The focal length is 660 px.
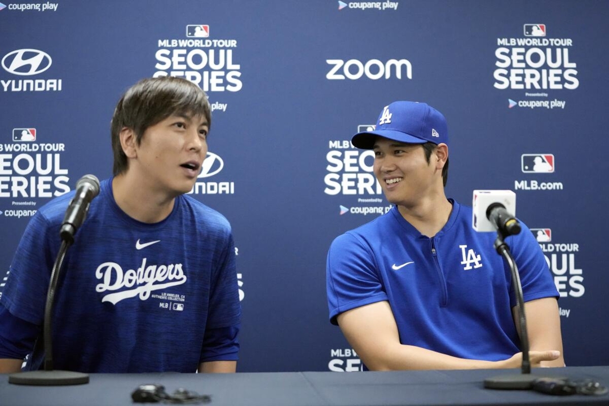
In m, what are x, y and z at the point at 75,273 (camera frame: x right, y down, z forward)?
(-0.56, 0.17, 1.62)

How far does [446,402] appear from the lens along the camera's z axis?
1051 millimetres

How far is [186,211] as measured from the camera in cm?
178

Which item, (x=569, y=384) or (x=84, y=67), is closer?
(x=569, y=384)

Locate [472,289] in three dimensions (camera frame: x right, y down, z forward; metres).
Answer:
(0.48, 0.25, 1.89)

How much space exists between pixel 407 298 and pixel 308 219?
97 centimetres

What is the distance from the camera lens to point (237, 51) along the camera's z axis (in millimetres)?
2830

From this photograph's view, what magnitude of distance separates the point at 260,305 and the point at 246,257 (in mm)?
206

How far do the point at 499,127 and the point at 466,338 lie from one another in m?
1.28

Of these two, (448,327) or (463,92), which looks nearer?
(448,327)

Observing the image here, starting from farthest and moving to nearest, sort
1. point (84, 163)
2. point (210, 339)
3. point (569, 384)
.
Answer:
point (84, 163), point (210, 339), point (569, 384)

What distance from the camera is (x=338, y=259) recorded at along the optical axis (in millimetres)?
1979

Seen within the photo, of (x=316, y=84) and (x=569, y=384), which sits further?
(x=316, y=84)

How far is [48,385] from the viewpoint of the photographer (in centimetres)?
120

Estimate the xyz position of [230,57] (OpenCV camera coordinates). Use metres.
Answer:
(-0.31, -0.62, 2.83)

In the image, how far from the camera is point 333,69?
285cm

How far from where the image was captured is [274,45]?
2840 mm

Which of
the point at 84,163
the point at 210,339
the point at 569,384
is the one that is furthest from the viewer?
the point at 84,163

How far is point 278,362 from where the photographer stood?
2.76 meters

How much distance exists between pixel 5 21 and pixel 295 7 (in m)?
1.24

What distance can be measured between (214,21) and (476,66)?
1148 mm

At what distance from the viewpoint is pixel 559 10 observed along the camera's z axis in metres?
2.92

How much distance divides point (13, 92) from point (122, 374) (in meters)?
1.87
